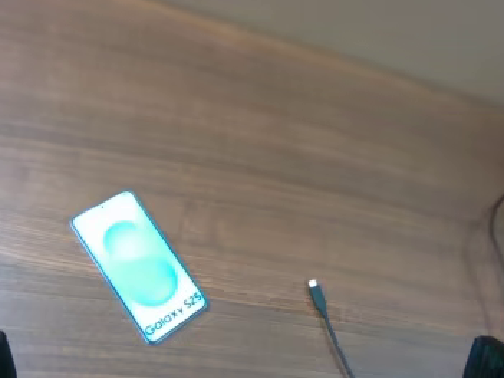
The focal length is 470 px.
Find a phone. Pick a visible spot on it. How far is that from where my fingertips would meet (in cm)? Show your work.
Where the fingertips would meet: pixel (243, 357), depth: about 9.5 cm
Phone: pixel (147, 275), depth: about 45.5 cm
Forward = object depth - fingertip depth = 45.5 - 9.5 = 36.0 cm
Right of the fingertips: about -9.7 cm
Down from the fingertips: about 4.7 cm
Distance = sqrt(forward^2 + right^2 + down^2) = sqrt(36.0^2 + (-9.7)^2 + 4.7^2) = 37.6 cm
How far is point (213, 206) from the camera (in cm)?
51.9
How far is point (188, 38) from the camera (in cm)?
61.3
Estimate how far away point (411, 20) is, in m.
0.625
